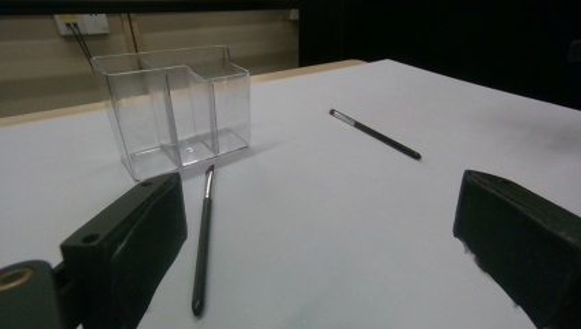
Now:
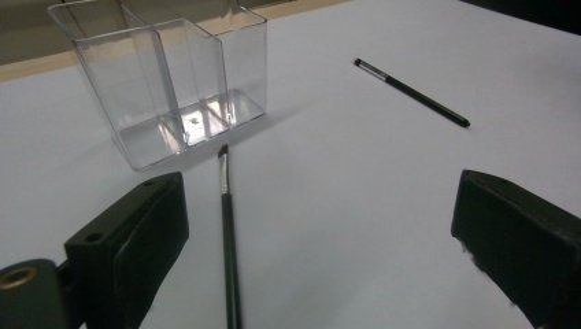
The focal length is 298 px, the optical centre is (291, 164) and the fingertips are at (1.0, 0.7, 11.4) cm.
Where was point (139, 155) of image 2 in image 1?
[141, 171]
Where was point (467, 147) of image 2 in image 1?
[419, 174]
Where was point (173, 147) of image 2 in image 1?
[170, 166]
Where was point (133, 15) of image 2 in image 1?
[149, 63]
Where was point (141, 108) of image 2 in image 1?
[148, 139]
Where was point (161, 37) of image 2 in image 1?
[169, 85]
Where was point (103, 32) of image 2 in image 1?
[126, 71]
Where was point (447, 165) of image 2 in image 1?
[399, 187]
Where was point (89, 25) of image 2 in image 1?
[117, 67]
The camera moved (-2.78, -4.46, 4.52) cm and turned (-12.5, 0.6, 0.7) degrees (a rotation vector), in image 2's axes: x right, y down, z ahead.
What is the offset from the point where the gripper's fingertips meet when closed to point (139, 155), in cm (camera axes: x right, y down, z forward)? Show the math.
In image 1: (141, 171)
Lens distortion: small
Corrected for the turn = (141, 171) rotated by (12.5, -0.6, -0.7) degrees = (134, 107)
Parallax in y = 107 − 155 = -48 px
Pixels from centre = 107 − 164 = -57 px
Depth = (focal length × move down − pixels from centre × move ahead) / parallax = (298 × (-4.46) − (-57) × 4.52) / (-48) = (-1329.08 − (-257.64)) / (-48) = -1071.44 / (-48) = 22.3 cm
Right of the camera = (x − centre x) × depth / focal length = (139 − 291) × 22.3 / 298 = -11.4 cm
Down from the camera = (y − centre y) × depth / focal length = (155 − 164) × 22.3 / 298 = -0.7 cm
Offset = (right, down, depth) − fingertips = (-11.4, -0.7, 22.3) − (1.0, 0.7, 11.4) = (-12.4, -1.4, 10.9) cm
Would the fingertips close on that exact spot? no
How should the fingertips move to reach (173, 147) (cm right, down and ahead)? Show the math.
In image 1: (170, 166)
Lens distortion: small
Corrected for the turn = (170, 166) rotated by (12.5, -0.6, -0.7) degrees = (163, 101)
Parallax in y = 101 − 147 = -46 px
Pixels from centre = 101 − 164 = -63 px
Depth = (focal length × move down − pixels from centre × move ahead) / parallax = (298 × (-4.46) − (-63) × 4.52) / (-46) = (-1329.08 − (-284.76)) / (-46) = -1044.32 / (-46) = 22.7 cm
Right of the camera = (x − centre x) × depth / focal length = (173 − 291) × 22.7 / 298 = -9.0 cm
Down from the camera = (y − centre y) × depth / focal length = (147 − 164) × 22.7 / 298 = -1.3 cm
Offset = (right, down, depth) − fingertips = (-9.0, -1.3, 22.7) − (1.0, 0.7, 11.4) = (-10.0, -2.0, 11.3) cm
Would the fingertips close on that exact spot? no
